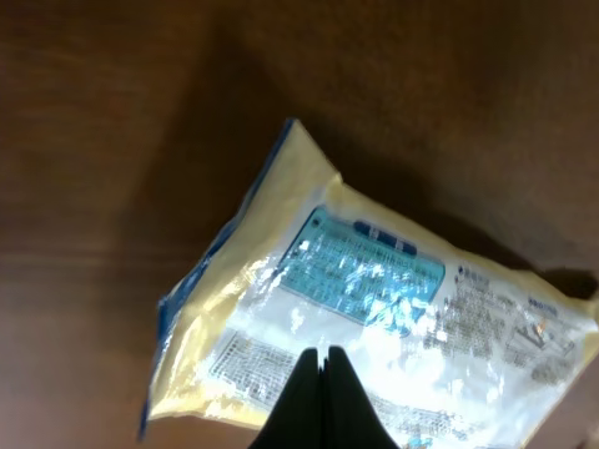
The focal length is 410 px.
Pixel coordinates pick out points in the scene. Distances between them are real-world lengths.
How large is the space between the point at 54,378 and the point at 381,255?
154 mm

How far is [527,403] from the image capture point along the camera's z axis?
19.1 cm

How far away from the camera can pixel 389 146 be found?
0.566 ft

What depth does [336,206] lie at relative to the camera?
0.474ft

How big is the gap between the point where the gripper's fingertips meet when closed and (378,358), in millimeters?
74

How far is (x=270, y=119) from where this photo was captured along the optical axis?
0.161 meters

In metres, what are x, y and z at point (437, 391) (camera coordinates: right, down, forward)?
(0.060, 0.073, 0.173)

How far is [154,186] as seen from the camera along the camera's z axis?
0.163 metres

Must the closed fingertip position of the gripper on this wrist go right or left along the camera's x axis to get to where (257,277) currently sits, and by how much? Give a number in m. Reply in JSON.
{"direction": "left", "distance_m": 0.020}

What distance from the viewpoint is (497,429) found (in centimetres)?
19.2

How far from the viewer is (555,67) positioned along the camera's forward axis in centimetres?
17.2

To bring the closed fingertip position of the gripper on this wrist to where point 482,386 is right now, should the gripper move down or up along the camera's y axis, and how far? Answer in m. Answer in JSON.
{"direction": "down", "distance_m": 0.039}

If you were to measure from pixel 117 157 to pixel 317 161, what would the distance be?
7.6 cm

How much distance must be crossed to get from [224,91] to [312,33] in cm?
4.0

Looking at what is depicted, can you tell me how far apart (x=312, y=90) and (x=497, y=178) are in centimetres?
9.8

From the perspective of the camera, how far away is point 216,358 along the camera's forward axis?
15.8 centimetres

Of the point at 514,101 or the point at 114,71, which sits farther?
the point at 514,101

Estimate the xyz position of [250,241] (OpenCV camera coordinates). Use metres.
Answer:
(-0.017, 0.006, 0.146)

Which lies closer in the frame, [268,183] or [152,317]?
[268,183]

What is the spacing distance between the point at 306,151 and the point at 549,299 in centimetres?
13.3

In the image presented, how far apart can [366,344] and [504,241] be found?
9.7 cm

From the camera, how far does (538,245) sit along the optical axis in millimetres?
204

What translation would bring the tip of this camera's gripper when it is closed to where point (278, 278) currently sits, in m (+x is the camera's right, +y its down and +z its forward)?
(-0.013, -0.014, 0.052)

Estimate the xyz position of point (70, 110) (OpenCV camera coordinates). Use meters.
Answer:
(-0.081, -0.041, 0.149)

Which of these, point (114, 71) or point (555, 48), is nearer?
point (114, 71)
